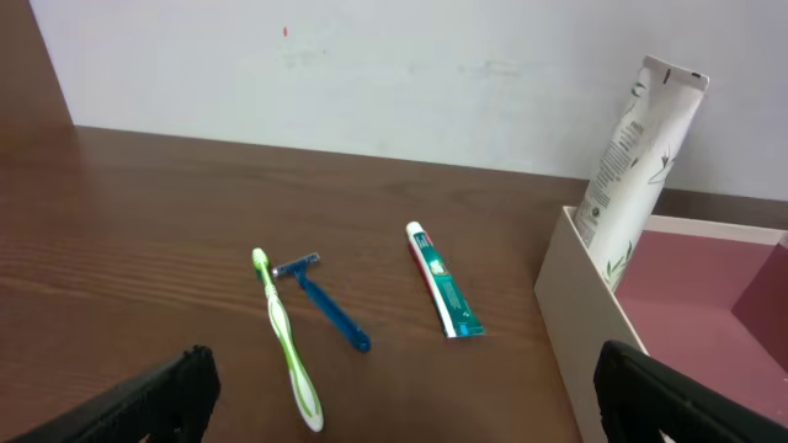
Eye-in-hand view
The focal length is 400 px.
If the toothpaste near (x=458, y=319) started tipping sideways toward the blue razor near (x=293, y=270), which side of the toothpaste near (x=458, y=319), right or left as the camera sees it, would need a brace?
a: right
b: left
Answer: b: left
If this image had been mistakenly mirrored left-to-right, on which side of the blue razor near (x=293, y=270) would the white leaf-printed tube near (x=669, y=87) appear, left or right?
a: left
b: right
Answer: a: left
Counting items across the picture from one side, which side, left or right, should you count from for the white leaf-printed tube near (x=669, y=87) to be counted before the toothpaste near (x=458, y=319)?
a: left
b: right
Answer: b: right
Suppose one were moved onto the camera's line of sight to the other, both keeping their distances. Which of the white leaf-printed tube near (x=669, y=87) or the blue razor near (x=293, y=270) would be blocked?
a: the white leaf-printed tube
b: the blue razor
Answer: b: the blue razor
